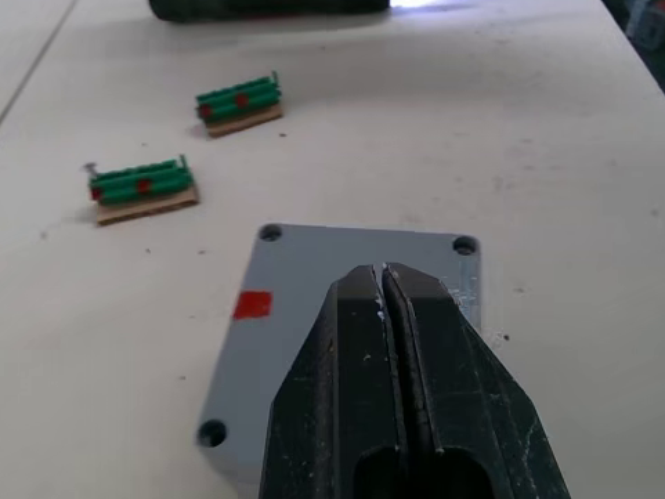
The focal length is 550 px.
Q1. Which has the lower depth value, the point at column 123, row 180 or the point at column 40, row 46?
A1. the point at column 123, row 180

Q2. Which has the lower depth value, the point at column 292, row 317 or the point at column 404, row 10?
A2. the point at column 292, row 317

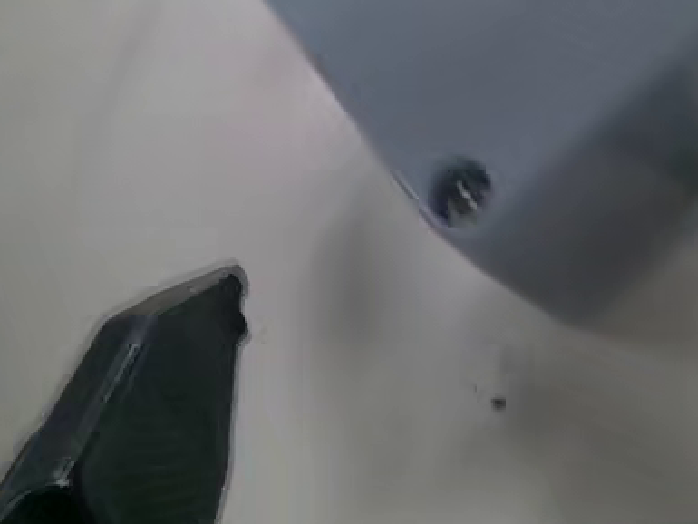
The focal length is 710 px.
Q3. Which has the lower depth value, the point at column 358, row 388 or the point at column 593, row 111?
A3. the point at column 593, row 111

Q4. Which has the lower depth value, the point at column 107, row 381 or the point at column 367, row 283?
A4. the point at column 107, row 381

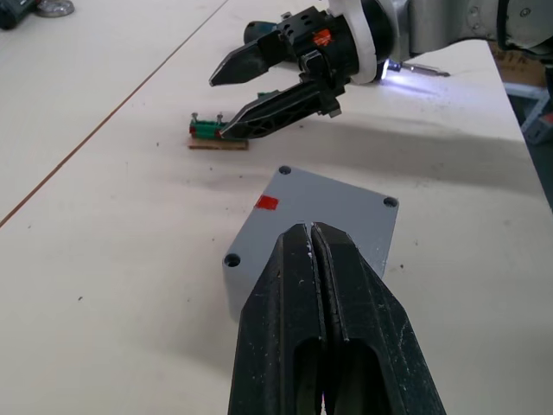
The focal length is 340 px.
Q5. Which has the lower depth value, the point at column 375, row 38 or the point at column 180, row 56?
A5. the point at column 375, row 38

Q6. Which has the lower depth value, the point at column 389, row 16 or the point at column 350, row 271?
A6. the point at column 350, row 271

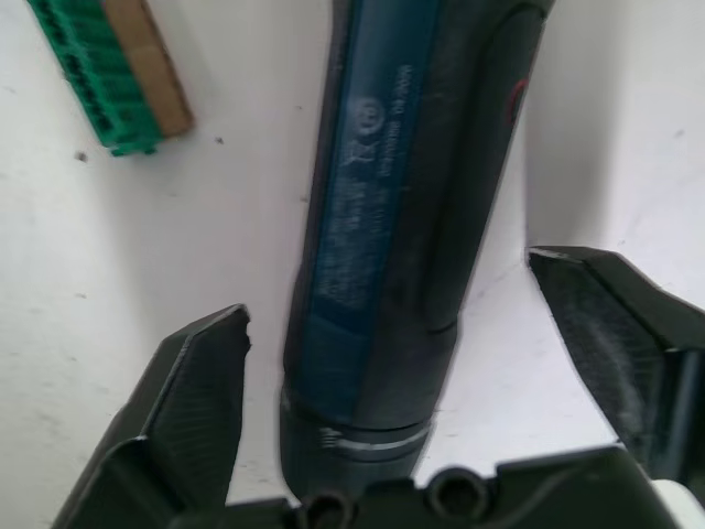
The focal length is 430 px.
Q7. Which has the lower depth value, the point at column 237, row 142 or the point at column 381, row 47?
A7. the point at column 381, row 47

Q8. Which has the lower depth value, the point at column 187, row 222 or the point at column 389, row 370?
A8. the point at column 389, row 370

